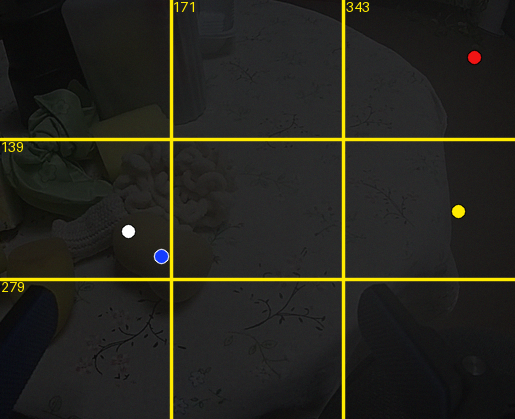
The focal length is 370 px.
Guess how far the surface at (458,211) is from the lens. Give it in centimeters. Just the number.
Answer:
89.7
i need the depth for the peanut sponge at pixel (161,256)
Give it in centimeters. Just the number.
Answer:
17.8
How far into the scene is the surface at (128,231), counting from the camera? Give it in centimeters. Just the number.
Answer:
18.6
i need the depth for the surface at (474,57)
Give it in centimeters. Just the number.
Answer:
160.0
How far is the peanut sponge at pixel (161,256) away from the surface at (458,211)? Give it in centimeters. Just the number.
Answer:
93.9
